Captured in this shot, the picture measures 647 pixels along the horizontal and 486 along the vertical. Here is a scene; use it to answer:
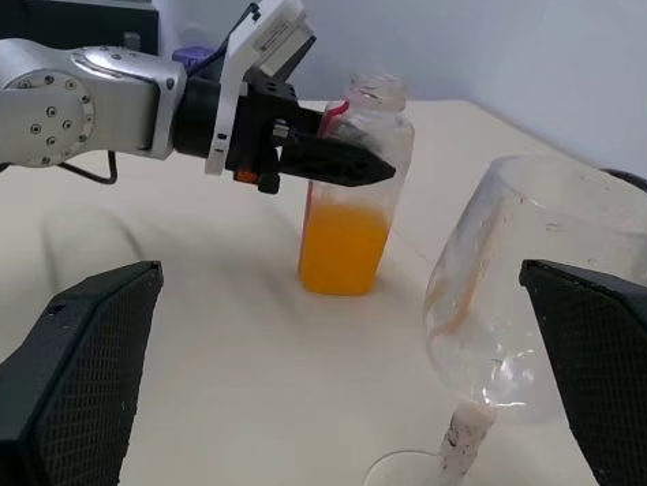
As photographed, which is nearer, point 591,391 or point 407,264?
point 591,391

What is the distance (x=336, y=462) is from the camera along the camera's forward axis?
0.272m

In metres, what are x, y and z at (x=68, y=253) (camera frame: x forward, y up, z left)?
(0.374, -0.008, 0.182)

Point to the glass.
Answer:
(489, 287)

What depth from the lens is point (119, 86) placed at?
0.288m

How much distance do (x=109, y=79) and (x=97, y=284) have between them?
237mm

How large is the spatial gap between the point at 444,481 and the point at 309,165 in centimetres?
18.4

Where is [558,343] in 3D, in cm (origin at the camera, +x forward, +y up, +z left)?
(9.5, -1.7, -4.0)

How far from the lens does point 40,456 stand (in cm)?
5.7

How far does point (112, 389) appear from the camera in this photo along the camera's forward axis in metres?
0.076

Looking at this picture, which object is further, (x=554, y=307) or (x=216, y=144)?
(x=216, y=144)

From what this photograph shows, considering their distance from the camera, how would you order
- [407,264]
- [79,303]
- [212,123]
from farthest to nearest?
[407,264]
[212,123]
[79,303]

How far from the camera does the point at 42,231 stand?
0.389 meters

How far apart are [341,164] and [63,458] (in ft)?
0.913

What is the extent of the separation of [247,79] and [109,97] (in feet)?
0.257

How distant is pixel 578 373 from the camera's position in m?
0.089

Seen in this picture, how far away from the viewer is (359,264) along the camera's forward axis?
14.71 inches

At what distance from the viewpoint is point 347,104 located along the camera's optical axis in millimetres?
331
